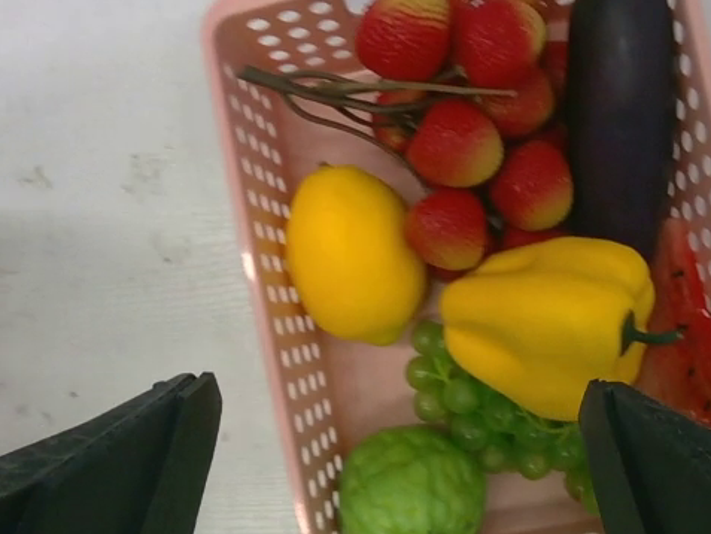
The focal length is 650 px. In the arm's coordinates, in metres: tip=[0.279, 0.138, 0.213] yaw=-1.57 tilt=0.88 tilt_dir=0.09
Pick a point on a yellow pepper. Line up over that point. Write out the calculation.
Yellow pepper: pixel (543, 322)
Where the gripper would land: (440, 344)
Error right in the image ~ 0.044 m
Error up in the image ~ 0.012 m
Image right, in the arm's axes = (cos(yaw), sin(yaw)) = (cos(-1.57), sin(-1.57)) = (0.001, -1.000)
Image up, in the arm's axes = (-sin(yaw), cos(yaw)) = (1.000, 0.001)
Move = error right * image right + error up * image up = 0.044 * (0.001, -1.000) + 0.012 * (1.000, 0.001) = (0.012, -0.044) m
New position = tip + move = (0.279, 0.138) + (0.012, -0.044) = (0.291, 0.094) m
Length of the move = sqrt(0.012**2 + (-0.044)**2) = 0.046 m
Lined up before the move (within 0.02 m)? 0.046 >= 0.02, so no
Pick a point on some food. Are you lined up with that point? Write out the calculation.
Food: pixel (453, 143)
Where the gripper would land: (440, 344)
Error right in the image ~ 0.008 m
Error up in the image ~ 0.087 m
Image right, in the arm's axes = (cos(yaw), sin(yaw)) = (cos(-1.57), sin(-1.57)) = (0.001, -1.000)
Image up, in the arm's axes = (-sin(yaw), cos(yaw)) = (1.000, 0.001)
Move = error right * image right + error up * image up = 0.008 * (0.001, -1.000) + 0.087 * (1.000, 0.001) = (0.087, -0.008) m
New position = tip + move = (0.279, 0.138) + (0.087, -0.008) = (0.366, 0.130) m
Length of the move = sqrt(0.087**2 + (-0.008)**2) = 0.087 m
Lined up (within 0.02 m)? 0.087 >= 0.02, so no
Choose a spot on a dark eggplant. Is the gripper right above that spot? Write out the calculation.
Dark eggplant: pixel (617, 84)
Where the gripper would land: (440, 344)
Error right in the image ~ 0.078 m
Error up in the image ~ 0.114 m
Image right, in the arm's axes = (cos(yaw), sin(yaw)) = (cos(-1.57), sin(-1.57)) = (0.001, -1.000)
Image up, in the arm's axes = (-sin(yaw), cos(yaw)) = (1.000, 0.001)
Move = error right * image right + error up * image up = 0.078 * (0.001, -1.000) + 0.114 * (1.000, 0.001) = (0.114, -0.078) m
New position = tip + move = (0.279, 0.138) + (0.114, -0.078) = (0.393, 0.060) m
Length of the move = sqrt(0.114**2 + (-0.078)**2) = 0.138 m
Lined up (within 0.02 m)? 0.138 >= 0.02, so no
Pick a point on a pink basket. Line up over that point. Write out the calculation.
Pink basket: pixel (267, 188)
Where the gripper would land: (440, 344)
Error right in the image ~ -0.084 m
Error up in the image ~ 0.077 m
Image right, in the arm's axes = (cos(yaw), sin(yaw)) = (cos(-1.57), sin(-1.57)) = (0.001, -1.000)
Image up, in the arm's axes = (-sin(yaw), cos(yaw)) = (1.000, 0.001)
Move = error right * image right + error up * image up = -0.084 * (0.001, -1.000) + 0.077 * (1.000, 0.001) = (0.077, 0.084) m
New position = tip + move = (0.279, 0.138) + (0.077, 0.084) = (0.356, 0.222) m
Length of the move = sqrt(0.077**2 + 0.084**2) = 0.114 m
Lined up before the move (within 0.02 m)? 0.114 >= 0.02, so no
